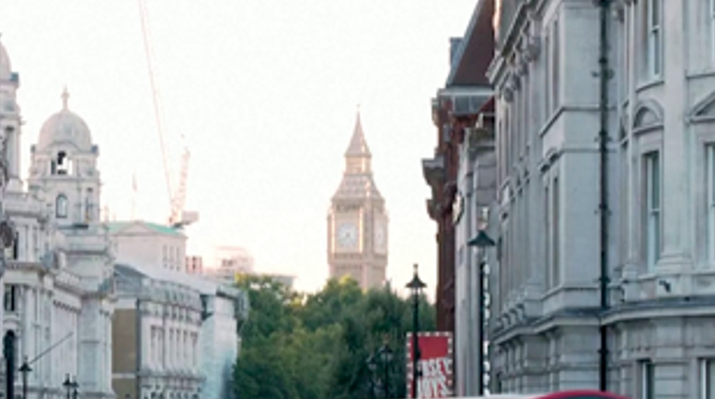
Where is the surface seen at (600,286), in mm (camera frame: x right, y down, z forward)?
(5090, 1827, 57343)

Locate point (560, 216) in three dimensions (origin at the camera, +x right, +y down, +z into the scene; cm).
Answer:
(441, 38, 5935)

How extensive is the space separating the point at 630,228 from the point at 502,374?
72.5 feet

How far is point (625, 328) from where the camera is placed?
54007 millimetres

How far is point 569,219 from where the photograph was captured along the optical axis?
58416 mm

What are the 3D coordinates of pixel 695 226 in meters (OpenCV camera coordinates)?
(6.35, 0.50, 51.43)

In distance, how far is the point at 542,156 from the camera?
6387 cm

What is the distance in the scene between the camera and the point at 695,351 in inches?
2017

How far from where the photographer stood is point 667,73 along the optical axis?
171 feet

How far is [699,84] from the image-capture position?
51488mm

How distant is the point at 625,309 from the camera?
53.3 m

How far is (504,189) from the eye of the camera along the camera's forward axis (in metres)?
78.5

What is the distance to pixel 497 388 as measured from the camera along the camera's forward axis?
78.2m
